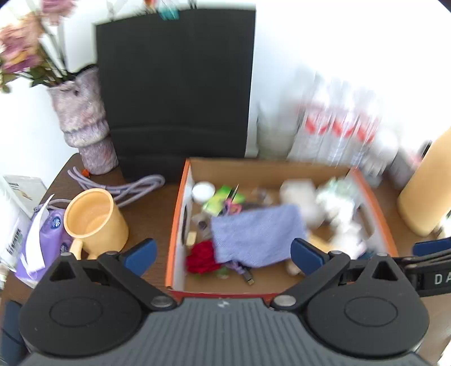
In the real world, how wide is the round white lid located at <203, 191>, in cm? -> Roughly 4.7 cm.
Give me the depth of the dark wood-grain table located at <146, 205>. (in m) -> Its depth is about 0.390 m.
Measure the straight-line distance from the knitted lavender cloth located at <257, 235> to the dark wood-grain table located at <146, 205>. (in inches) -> roughly 8.7 in
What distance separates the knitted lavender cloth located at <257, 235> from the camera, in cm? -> I'd say 30.5 cm.
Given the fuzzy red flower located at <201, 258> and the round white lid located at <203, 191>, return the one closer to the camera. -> It looks like the fuzzy red flower is nearer.
